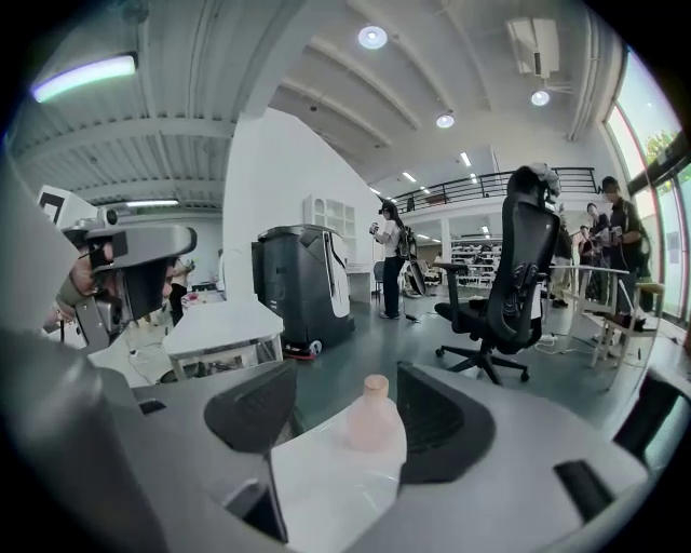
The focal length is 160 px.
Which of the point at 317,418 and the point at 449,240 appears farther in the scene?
the point at 449,240

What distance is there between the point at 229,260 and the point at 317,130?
6.261 m

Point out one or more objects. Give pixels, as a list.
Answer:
- pink bottle (375,415)

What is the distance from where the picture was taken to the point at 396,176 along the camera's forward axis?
6.561 m

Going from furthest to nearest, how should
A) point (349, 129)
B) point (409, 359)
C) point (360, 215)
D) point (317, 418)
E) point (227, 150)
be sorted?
1. point (349, 129)
2. point (360, 215)
3. point (227, 150)
4. point (409, 359)
5. point (317, 418)

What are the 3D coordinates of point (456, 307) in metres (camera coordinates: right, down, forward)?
(0.603, 0.152, 0.791)

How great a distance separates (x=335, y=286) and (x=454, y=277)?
94.6 centimetres

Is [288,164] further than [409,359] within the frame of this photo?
Yes

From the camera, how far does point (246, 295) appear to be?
1342 millimetres

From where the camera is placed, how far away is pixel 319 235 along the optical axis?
1.289 m

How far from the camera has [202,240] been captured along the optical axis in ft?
10.573

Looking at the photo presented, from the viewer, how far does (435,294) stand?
13.113 ft

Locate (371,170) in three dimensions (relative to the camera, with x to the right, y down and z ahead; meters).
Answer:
(1.179, -5.109, 6.692)

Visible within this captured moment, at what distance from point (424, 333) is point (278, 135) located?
3.536 meters

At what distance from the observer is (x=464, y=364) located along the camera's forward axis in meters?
0.816

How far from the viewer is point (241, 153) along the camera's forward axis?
1150 millimetres

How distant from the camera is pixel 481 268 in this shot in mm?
5038

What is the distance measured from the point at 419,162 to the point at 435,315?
242.89 inches
